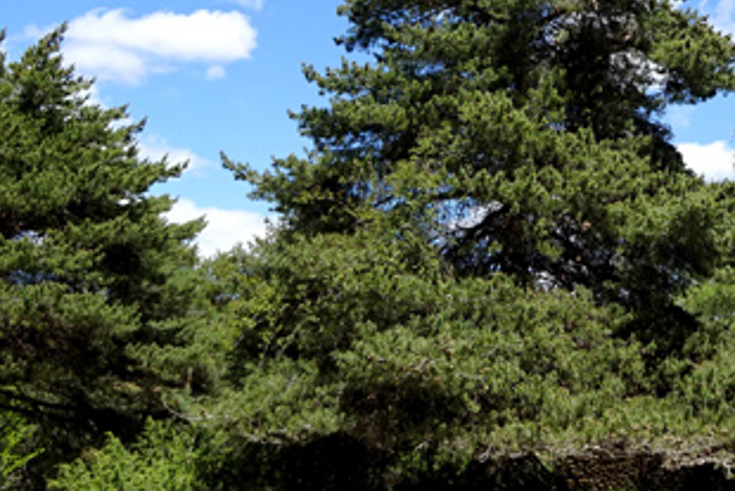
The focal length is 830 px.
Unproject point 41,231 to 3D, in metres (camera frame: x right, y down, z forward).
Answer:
(-7.58, -0.43, 21.86)

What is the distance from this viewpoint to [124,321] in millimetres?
20314

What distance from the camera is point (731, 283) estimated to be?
1758 centimetres

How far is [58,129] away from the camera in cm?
2313

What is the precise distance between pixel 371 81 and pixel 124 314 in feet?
24.9

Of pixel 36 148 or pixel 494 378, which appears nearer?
pixel 494 378

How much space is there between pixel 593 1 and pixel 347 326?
8.93m

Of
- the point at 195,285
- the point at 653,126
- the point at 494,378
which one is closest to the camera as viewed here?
the point at 494,378

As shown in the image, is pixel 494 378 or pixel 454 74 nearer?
pixel 494 378

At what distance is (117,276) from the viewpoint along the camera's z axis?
21418 millimetres

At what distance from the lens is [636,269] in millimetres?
16542

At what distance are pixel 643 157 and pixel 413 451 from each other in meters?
7.67

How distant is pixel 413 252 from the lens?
624 inches

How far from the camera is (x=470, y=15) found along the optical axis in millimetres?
18557

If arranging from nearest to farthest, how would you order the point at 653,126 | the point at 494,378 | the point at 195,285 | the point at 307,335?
the point at 494,378 < the point at 307,335 < the point at 653,126 < the point at 195,285

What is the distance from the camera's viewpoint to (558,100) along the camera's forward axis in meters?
16.6

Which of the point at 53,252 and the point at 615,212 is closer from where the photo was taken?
the point at 615,212

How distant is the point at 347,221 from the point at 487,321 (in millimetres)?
4381

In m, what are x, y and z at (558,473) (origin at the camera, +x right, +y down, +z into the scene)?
(4.04, 4.78, 17.41)

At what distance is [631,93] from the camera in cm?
1836

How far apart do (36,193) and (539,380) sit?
1219 centimetres

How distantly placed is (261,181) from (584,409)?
9.03 m

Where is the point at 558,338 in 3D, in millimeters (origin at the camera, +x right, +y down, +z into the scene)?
(3323, 1615, 14230)
